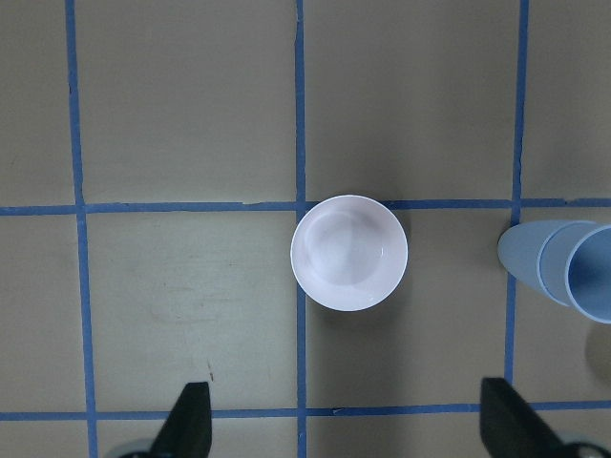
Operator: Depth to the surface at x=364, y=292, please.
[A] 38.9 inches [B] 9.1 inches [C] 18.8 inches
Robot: C
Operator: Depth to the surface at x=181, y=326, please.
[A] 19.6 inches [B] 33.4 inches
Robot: A
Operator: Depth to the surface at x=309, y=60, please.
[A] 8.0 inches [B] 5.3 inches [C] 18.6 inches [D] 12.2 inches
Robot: C
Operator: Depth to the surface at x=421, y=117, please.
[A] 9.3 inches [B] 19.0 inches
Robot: B
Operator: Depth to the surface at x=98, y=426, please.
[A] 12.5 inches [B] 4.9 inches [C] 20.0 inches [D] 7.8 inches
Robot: C
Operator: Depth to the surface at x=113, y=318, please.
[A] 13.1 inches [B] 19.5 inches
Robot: B
